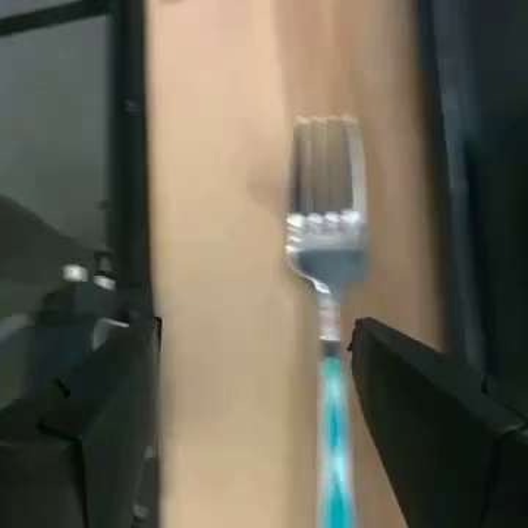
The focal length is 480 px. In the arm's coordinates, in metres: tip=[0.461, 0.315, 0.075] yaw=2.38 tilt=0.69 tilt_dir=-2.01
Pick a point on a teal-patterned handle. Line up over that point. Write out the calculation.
Teal-patterned handle: pixel (335, 493)
Going straight down, the gripper lands at: (300, 366)
Gap right in the image: about 0.010 m
Gap up in the image: about -0.043 m
Image right, in the arm's axes = (cos(yaw), sin(yaw)) = (cos(2.38), sin(2.38)) = (-0.724, 0.690)
Image up, in the arm's axes = (-sin(yaw), cos(yaw)) = (-0.690, -0.724)
Move = gap right * image right + gap up * image up = 0.010 * (-0.724, 0.690) + (-0.043) * (-0.690, -0.724) = (0.022, 0.038) m
Goal = tip + move = (0.461, 0.315) + (0.022, 0.038) = (0.483, 0.353) m
Distance to move = sqrt(0.022^2 + 0.038^2) = 0.044 m
Lined up to begin with (within 0.02 m)? 0.044 >= 0.02, so no
